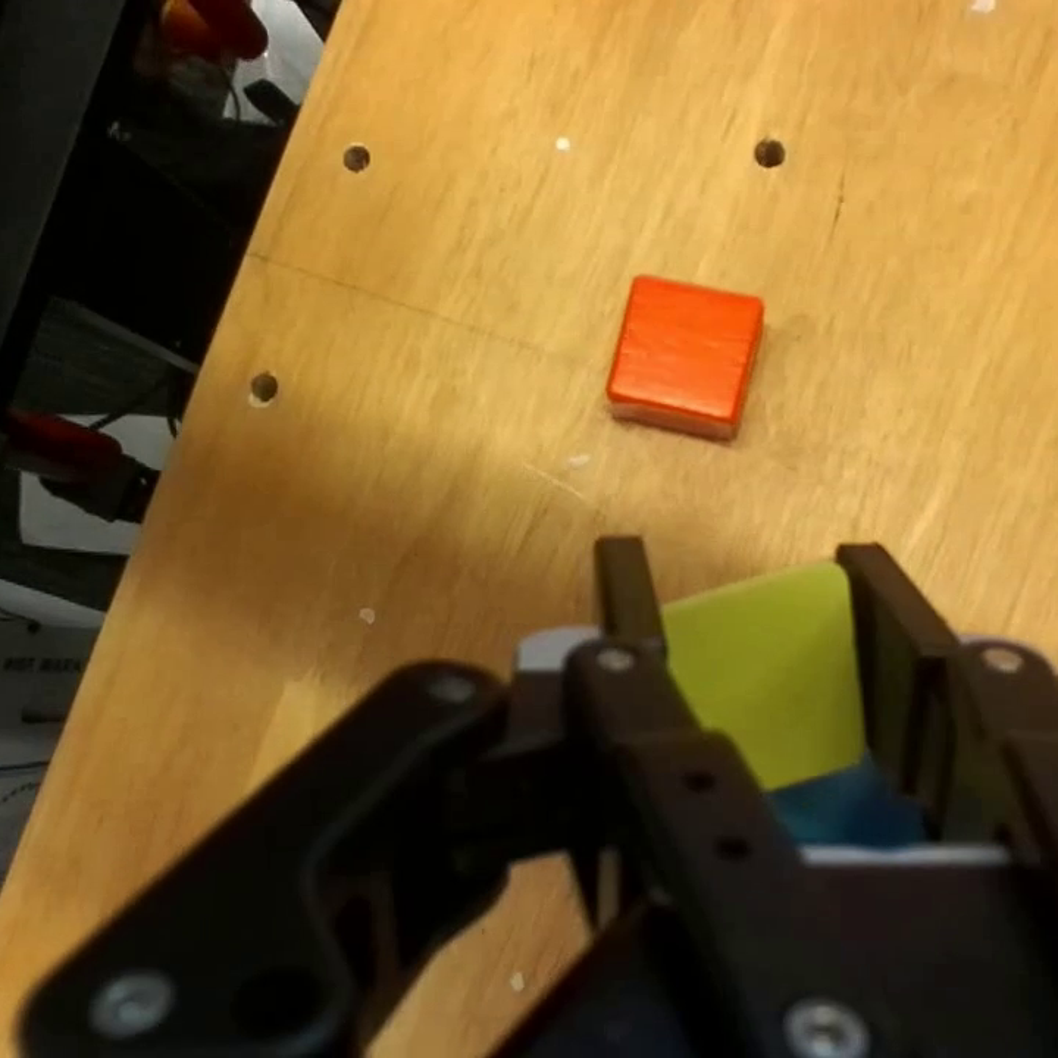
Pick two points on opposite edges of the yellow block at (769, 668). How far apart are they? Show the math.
Real size ≈ 3.0 cm
Edge pixels: (747, 579), (798, 781)
Apparent size = √((798 − 747)² + (781 − 579)²) = 208 px
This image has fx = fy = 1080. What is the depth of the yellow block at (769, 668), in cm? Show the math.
Distance from the camera = focal length × real size / apparent size = 1080 × 3.0 / 208 = 15.6 cm
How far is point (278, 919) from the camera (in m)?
0.09
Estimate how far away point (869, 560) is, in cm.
15.8
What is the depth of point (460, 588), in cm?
32.9
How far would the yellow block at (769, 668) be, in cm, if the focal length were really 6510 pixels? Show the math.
Distance from the camera = focal length × real size / apparent size = 6510 × 3.0 / 208 = 93.9 cm
